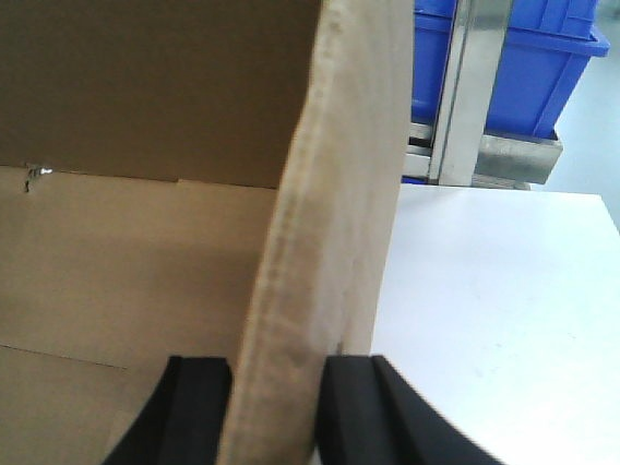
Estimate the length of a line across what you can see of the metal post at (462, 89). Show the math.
True size: about 6.4 cm
Opposite edges: (444, 85), (491, 95)
Size in pixels = sqrt((491 - 444)^2 + (95 - 85)^2) = 48 px
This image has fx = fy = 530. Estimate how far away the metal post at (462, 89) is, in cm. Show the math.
Distance = focal length * true size / size in pixels = 530 * 6.4 / 48 = 70.7 cm
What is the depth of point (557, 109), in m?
0.77
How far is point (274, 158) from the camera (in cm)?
32.6
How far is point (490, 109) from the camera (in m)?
0.79
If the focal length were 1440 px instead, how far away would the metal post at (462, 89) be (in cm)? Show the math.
Distance = focal length * true size / size in pixels = 1440 * 6.4 / 48 = 192.0 cm
